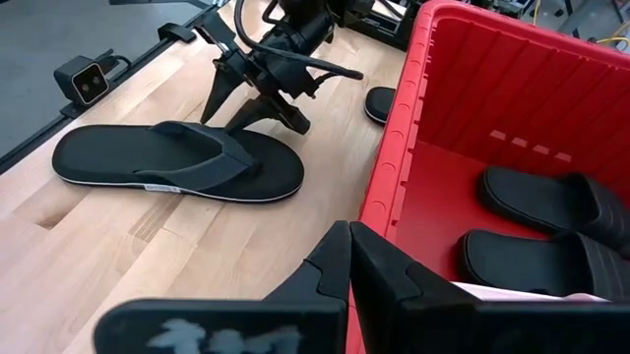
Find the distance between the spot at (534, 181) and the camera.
about 45.8cm
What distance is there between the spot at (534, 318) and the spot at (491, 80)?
about 43.7cm
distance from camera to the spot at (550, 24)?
about 259.2cm
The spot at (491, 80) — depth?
about 39.8cm
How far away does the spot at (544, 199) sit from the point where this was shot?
about 44.2cm
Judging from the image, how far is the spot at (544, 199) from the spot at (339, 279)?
about 49.4cm
